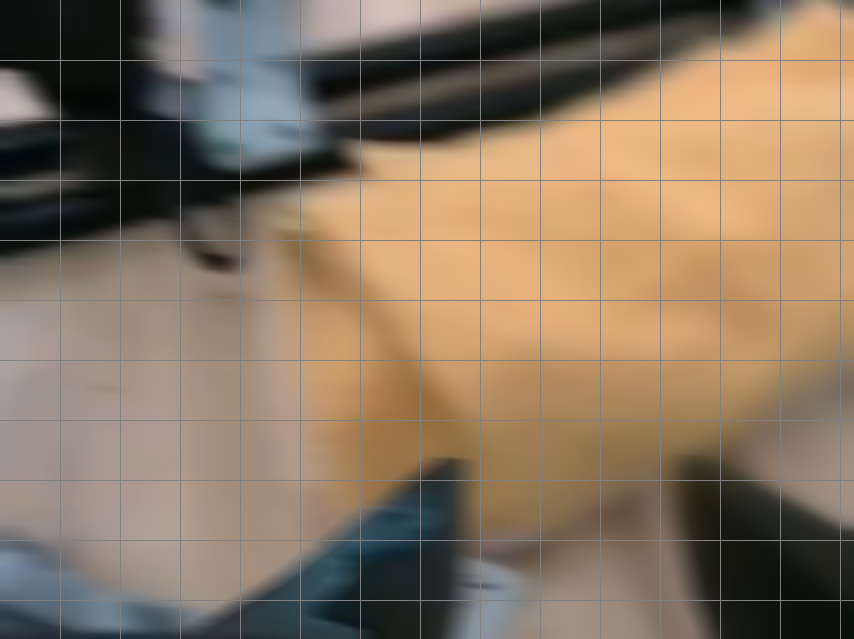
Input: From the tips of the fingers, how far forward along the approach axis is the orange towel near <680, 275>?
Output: around 4.4 inches
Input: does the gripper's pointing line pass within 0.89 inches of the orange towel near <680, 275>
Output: no
